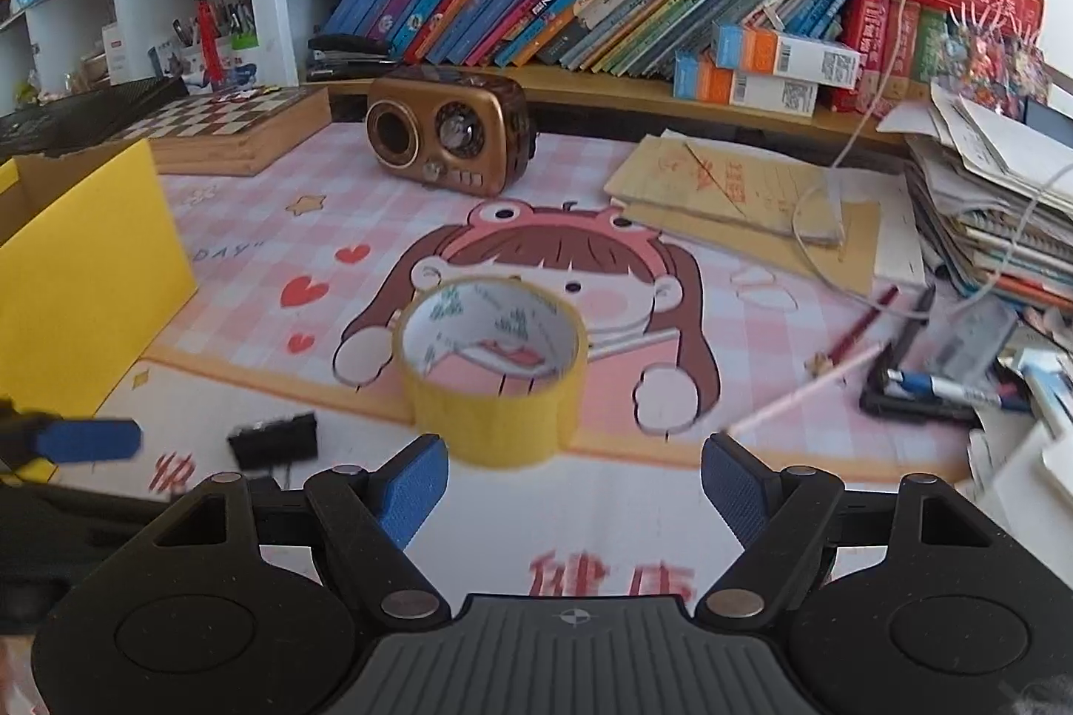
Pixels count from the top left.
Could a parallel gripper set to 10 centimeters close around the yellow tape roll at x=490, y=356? yes
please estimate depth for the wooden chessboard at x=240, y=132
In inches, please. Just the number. 17.0
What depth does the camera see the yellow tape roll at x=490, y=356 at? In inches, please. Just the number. 11.2
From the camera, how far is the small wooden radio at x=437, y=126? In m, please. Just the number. 0.386
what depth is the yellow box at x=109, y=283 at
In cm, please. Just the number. 23.7
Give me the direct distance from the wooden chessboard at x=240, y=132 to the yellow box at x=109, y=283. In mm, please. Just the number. 249
